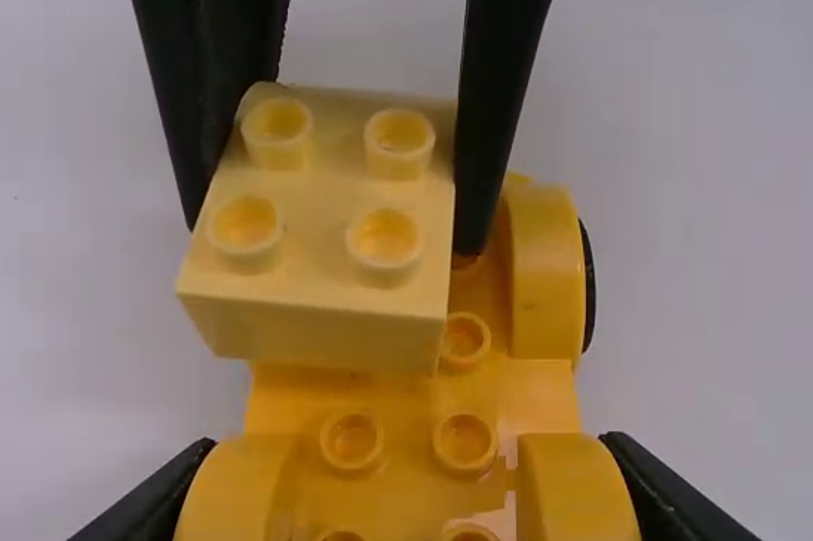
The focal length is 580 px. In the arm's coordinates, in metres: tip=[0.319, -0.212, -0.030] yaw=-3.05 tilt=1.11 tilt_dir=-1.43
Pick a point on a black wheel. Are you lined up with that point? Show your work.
Black wheel: at (589, 286)
Going straight down, the gripper lands at: (414, 469)
Gap right in the picture ≈ 0.031 m
Gap up in the picture ≈ 0.025 m
Picture right, in the arm's axes = (cos(yaw), sin(yaw)) = (cos(-3.05), sin(-3.05)) = (-0.996, -0.091)
Picture up, in the arm's axes = (-sin(yaw), cos(yaw)) = (0.091, -0.996)
Move = gap right × picture right + gap up × picture up = 0.031 × (-0.996, -0.091) + 0.025 × (0.091, -0.996) = (-0.029, -0.028) m
Target = tip + move = (0.319, -0.212) + (-0.029, -0.028) = (0.290, -0.240) m
Length of the move = √((-0.029)² + (-0.028)²) = 0.040 m
Lined up (within 0.02 m)? 0.040 ≥ 0.02, so no
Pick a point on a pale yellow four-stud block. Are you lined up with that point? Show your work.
Pale yellow four-stud block: at (331, 217)
Going straight down, the gripper lands at: (414, 469)
Gap right in the picture ≈ -0.006 m
Gap up in the picture ≈ 0.020 m
Picture right, in the arm's axes = (cos(yaw), sin(yaw)) = (cos(-3.05), sin(-3.05)) = (-0.996, -0.091)
Picture up, in the arm's axes = (-sin(yaw), cos(yaw)) = (0.091, -0.996)
Move = gap right × picture right + gap up × picture up = -0.006 × (-0.996, -0.091) + 0.020 × (0.091, -0.996) = (0.008, -0.019) m
Target = tip + move = (0.319, -0.212) + (0.008, -0.019) = (0.327, -0.231) m
Length of the move = √(0.008² + (-0.019)²) = 0.021 m
Lined up (within 0.02 m)? 0.021 ≥ 0.02, so no
